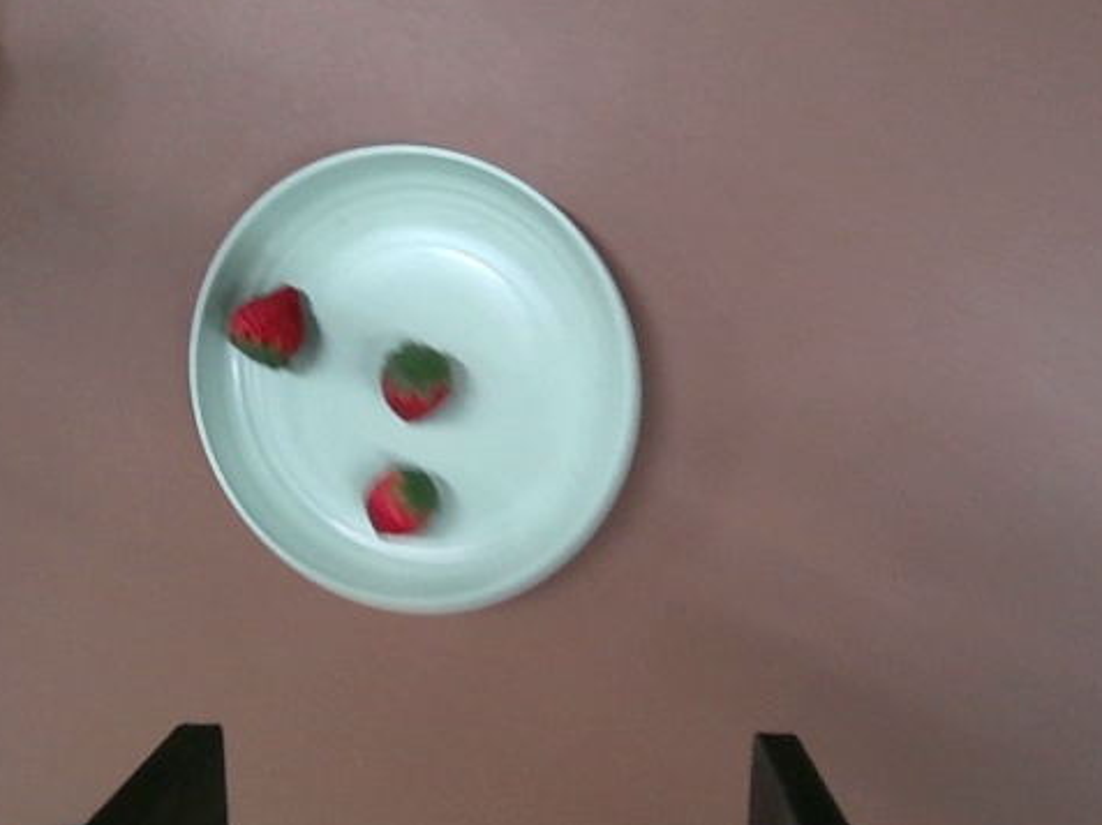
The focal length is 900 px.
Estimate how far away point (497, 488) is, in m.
0.402
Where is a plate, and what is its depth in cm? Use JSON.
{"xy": [539, 320], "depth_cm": 38.5}
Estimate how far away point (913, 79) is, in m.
0.346
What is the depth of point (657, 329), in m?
0.382
